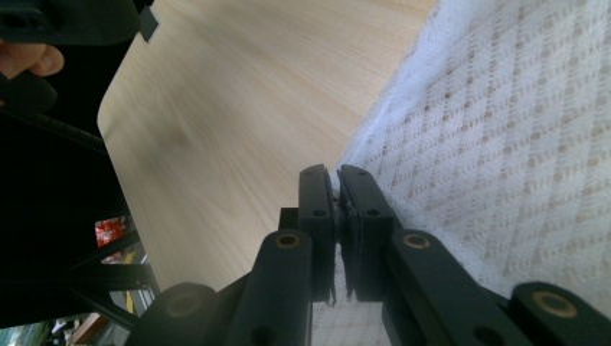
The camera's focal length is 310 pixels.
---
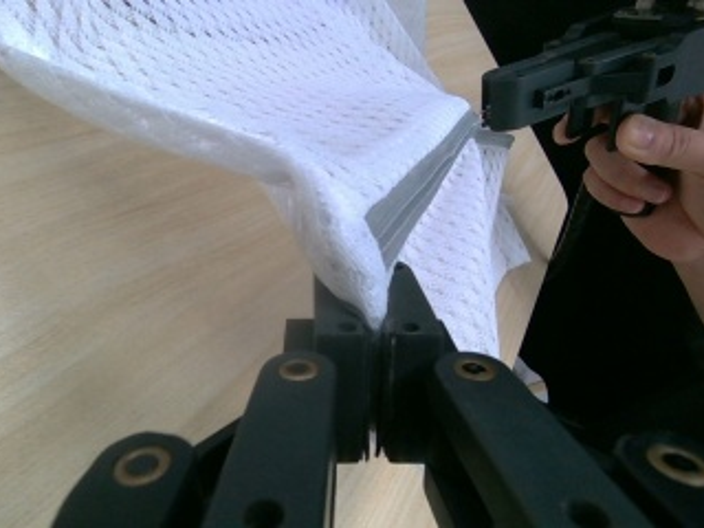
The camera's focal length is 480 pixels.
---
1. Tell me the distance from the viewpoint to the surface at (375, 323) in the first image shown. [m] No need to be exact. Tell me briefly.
Around 0.09 m.
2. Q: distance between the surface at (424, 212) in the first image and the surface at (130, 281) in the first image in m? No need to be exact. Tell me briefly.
1.44 m
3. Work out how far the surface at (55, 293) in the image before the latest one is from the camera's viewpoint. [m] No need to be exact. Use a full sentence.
The camera is 1.09 m from the surface at (55, 293) in the image before the latest one.
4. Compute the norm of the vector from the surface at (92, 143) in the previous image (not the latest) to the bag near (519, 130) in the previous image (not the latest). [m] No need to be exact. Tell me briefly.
Just about 0.34 m.
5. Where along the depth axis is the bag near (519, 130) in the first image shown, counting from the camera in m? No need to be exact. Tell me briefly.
0.09 m or so.
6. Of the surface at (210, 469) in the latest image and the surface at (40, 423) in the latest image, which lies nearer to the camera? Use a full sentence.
It looks like the surface at (210, 469) in the latest image is nearer.
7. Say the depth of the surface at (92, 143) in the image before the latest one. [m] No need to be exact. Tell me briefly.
Roughly 0.30 m from the viewpoint.
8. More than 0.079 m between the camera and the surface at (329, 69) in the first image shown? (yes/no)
yes
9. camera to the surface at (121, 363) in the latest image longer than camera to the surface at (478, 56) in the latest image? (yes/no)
no
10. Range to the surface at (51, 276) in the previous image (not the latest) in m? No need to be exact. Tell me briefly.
Depth: 1.08 m.
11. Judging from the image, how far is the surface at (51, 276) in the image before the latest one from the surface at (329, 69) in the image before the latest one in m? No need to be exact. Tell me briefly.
Estimated: 1.35 m.
